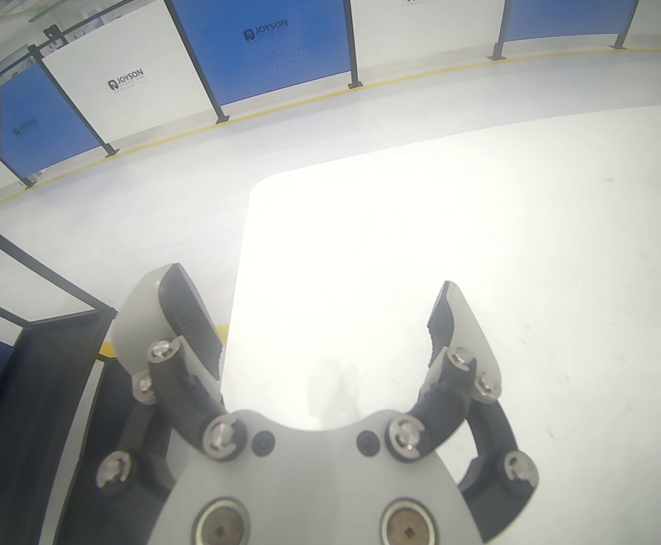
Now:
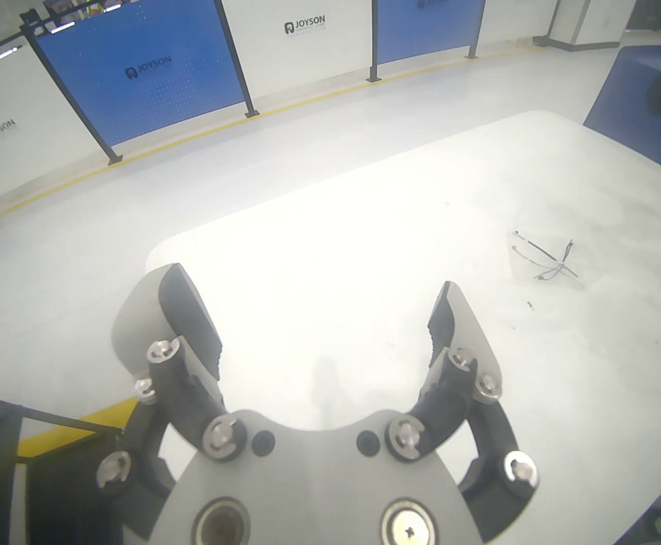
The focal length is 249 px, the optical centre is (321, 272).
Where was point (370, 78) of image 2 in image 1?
[492, 56]
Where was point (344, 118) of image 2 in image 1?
[455, 96]
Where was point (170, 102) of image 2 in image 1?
[279, 68]
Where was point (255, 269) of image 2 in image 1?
[360, 213]
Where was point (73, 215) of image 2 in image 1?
[181, 164]
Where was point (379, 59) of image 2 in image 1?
[507, 37]
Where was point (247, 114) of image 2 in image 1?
[350, 85]
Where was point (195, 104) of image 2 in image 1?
[302, 71]
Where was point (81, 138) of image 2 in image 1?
[197, 95]
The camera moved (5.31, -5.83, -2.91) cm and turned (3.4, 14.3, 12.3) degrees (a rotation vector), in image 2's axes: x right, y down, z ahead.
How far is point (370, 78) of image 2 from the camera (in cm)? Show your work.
In image 1: (492, 56)
Lens distortion: too large to triangulate
Estimated depth ≈ 269.9 cm
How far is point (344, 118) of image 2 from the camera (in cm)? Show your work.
In image 1: (455, 96)
Lens distortion: too large to triangulate
Estimated depth ≈ 222.9 cm
